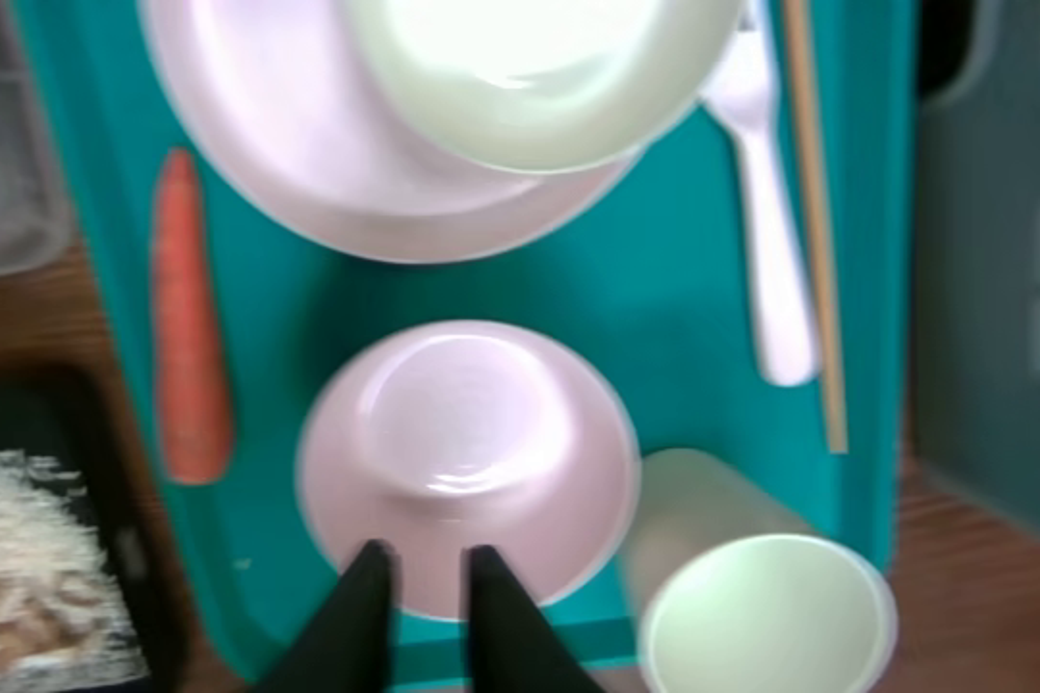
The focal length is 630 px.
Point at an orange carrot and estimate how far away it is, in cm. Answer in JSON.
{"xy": [191, 376], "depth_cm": 24.1}
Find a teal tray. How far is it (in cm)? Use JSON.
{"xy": [628, 285], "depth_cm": 24.9}
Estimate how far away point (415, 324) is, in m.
0.256
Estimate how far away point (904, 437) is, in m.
0.268
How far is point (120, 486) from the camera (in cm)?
28.0
